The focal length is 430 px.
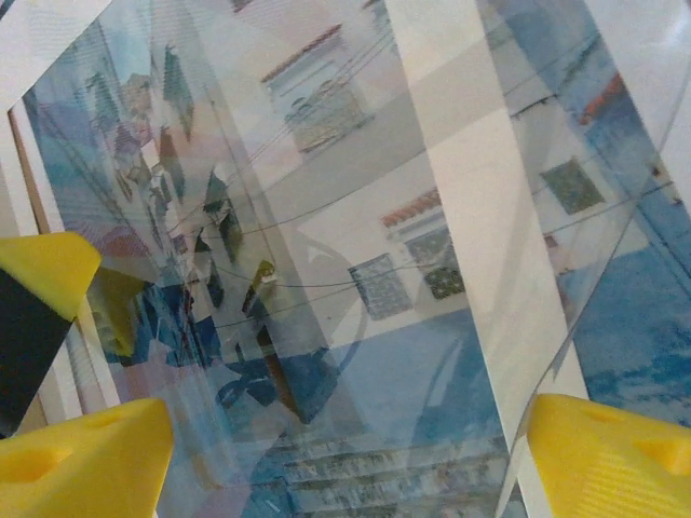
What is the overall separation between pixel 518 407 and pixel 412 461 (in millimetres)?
42

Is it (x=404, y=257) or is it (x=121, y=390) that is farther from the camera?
(x=121, y=390)

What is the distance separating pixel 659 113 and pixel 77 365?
11.99 inches

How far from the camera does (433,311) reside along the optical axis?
135mm

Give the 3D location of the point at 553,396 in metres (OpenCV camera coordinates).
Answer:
(0.044, 0.028, 0.087)

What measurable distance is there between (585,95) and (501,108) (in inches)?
0.81

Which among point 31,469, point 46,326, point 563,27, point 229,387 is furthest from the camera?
point 229,387

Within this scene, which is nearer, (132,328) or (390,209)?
(390,209)

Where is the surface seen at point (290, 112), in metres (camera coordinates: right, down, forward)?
(-0.018, -0.054, 0.156)

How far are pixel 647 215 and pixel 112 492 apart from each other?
12.9cm

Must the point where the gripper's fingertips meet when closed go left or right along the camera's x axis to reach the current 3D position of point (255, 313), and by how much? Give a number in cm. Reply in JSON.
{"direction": "left", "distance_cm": 3.7}

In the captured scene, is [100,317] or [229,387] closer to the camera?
[229,387]

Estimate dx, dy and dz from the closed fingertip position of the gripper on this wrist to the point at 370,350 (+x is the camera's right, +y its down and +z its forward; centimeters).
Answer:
(0.9, -0.4, 5.5)

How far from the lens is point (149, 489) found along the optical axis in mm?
85

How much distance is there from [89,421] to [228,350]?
0.107 m

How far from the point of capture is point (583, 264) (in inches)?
4.39

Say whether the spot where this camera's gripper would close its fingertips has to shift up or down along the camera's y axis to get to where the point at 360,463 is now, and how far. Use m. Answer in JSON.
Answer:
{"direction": "down", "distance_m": 0.039}

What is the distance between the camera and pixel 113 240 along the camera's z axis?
224 millimetres

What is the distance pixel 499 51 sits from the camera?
4.61 inches

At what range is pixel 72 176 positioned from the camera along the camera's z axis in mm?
238

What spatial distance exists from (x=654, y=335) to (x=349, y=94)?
0.113 m

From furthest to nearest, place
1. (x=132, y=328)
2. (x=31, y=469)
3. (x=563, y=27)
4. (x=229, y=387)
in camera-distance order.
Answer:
(x=132, y=328), (x=229, y=387), (x=563, y=27), (x=31, y=469)

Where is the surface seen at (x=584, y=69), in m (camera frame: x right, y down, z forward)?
(0.062, -0.049, 0.107)

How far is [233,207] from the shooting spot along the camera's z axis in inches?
6.93

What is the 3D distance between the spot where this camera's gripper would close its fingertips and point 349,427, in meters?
0.068

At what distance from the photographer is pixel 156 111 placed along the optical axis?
0.195m

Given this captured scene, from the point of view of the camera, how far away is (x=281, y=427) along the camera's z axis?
0.572 feet
